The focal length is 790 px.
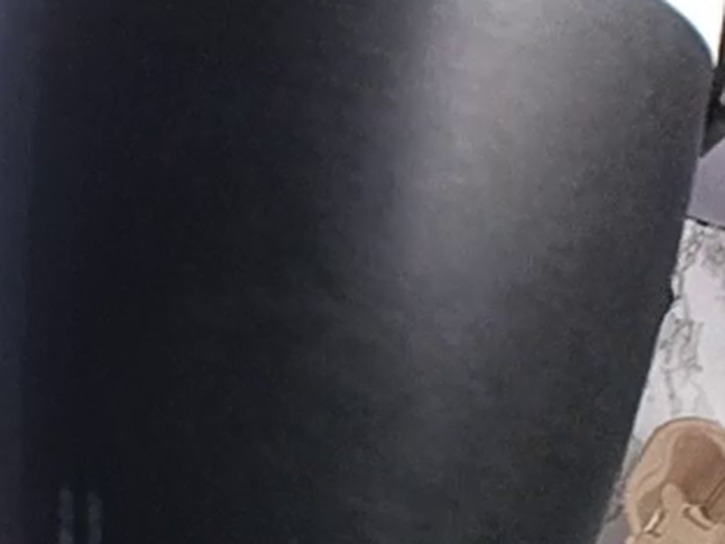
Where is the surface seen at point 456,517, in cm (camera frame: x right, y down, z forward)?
(0.8, 1.9, 5.8)

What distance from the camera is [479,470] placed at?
5.8cm

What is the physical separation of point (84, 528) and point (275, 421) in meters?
0.02

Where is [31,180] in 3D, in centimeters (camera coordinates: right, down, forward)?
(-2.5, -0.7, 5.6)

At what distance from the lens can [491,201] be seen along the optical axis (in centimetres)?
5.4

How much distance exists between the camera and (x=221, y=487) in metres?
0.05

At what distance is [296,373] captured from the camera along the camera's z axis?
53 mm

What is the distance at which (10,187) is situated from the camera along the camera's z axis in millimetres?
58

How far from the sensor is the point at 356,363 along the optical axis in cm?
5.3

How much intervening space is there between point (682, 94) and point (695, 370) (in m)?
0.50

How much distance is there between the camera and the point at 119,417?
0.180 ft

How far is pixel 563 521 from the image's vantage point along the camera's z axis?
0.216 feet

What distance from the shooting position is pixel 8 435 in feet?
0.20

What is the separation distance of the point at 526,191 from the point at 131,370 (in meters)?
0.03

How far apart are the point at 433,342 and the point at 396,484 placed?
0.01 m

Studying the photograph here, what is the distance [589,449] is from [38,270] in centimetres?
4.8

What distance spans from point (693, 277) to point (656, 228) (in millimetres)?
560

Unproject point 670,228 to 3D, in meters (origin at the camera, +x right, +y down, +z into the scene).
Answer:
(0.027, -0.004, 0.066)
